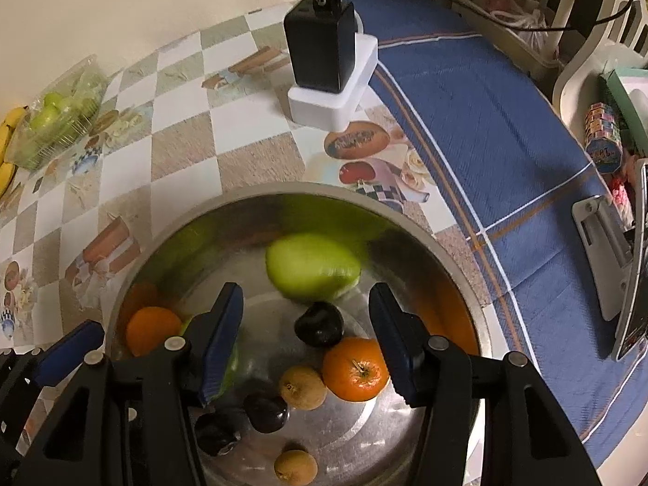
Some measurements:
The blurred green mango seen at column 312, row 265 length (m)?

0.053 m

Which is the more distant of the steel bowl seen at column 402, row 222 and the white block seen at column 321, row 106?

The white block

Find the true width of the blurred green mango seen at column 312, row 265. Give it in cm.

3.8 cm

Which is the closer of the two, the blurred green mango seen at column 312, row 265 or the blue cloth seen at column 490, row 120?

The blurred green mango

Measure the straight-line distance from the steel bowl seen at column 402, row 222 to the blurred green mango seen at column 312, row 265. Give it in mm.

55 mm

